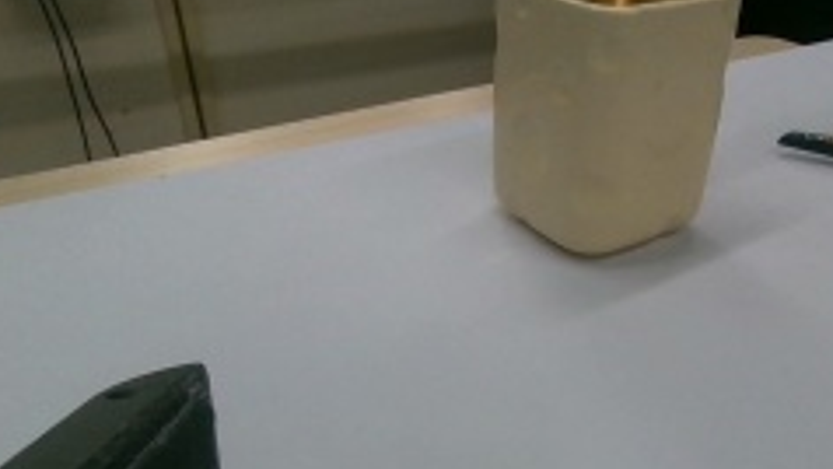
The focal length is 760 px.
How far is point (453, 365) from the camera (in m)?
0.278
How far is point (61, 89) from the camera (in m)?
1.256
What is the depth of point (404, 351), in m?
0.286
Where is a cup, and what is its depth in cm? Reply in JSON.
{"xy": [610, 71], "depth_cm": 28.6}
